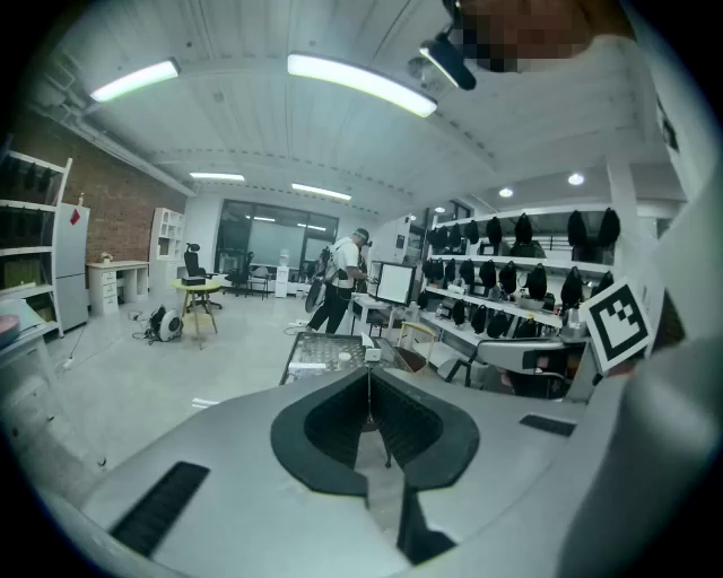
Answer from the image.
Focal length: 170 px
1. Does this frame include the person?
Yep.
